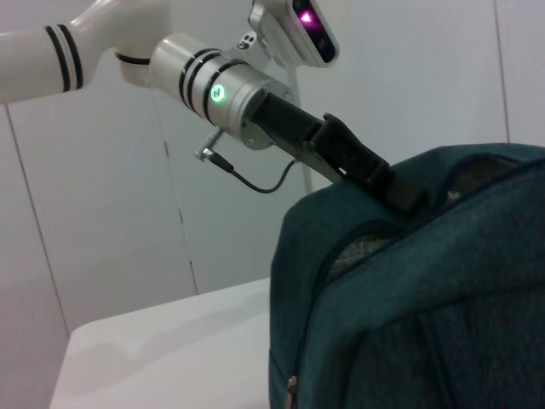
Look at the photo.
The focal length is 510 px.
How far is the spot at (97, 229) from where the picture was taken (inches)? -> I'd estimate 56.2 in.
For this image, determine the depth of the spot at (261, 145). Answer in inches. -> I'd estimate 16.6 in.
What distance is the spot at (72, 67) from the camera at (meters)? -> The depth is 0.474 m.
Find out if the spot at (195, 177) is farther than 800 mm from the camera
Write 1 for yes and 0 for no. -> 1
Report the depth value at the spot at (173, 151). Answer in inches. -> 57.3 in, roughly.
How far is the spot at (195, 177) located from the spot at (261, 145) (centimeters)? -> 108.4 cm or so.
